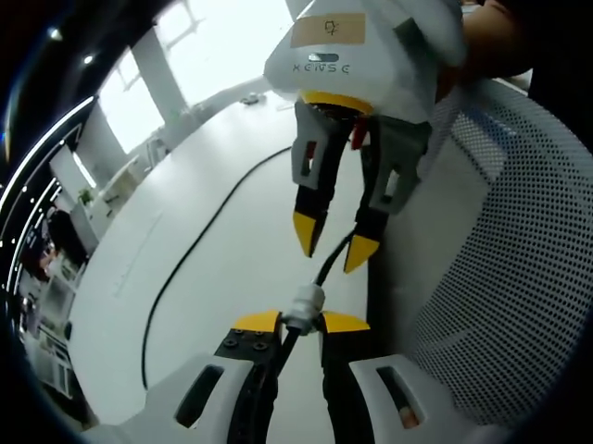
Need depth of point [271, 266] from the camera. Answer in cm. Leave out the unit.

27.8

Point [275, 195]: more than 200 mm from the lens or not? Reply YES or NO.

YES.

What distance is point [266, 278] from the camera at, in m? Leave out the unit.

0.267

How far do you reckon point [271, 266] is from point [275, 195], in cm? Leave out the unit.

16.1

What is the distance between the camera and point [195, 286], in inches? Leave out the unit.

11.4

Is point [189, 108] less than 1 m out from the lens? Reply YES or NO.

NO.

